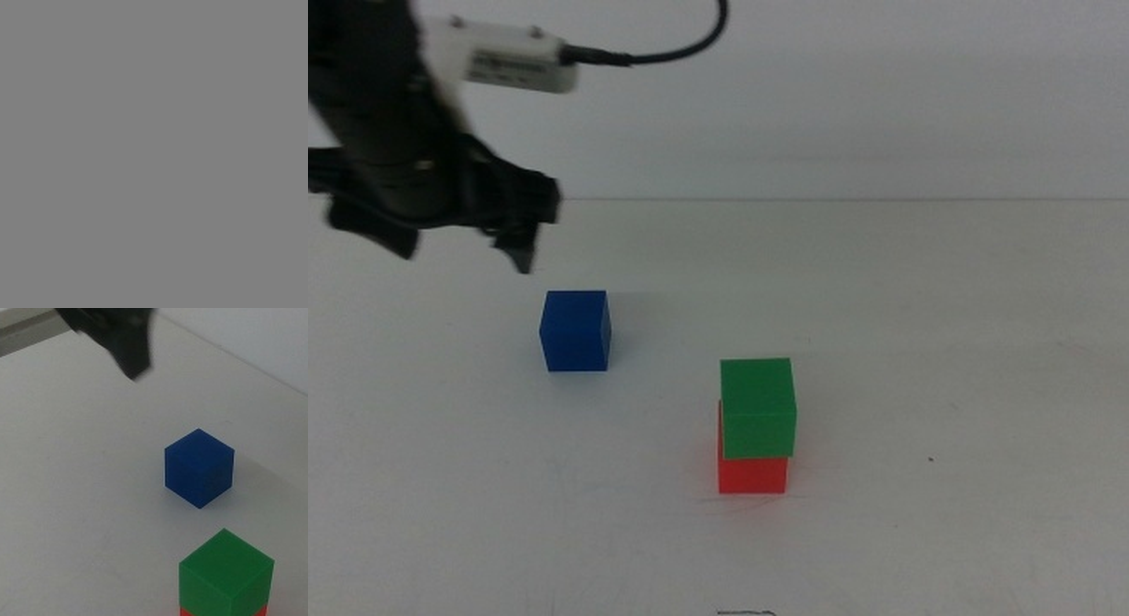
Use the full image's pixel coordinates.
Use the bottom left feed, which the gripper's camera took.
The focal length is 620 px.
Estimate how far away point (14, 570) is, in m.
0.556
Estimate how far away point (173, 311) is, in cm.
89.0
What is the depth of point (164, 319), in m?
0.908
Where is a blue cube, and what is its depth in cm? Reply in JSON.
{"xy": [200, 468], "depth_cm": 60.0}
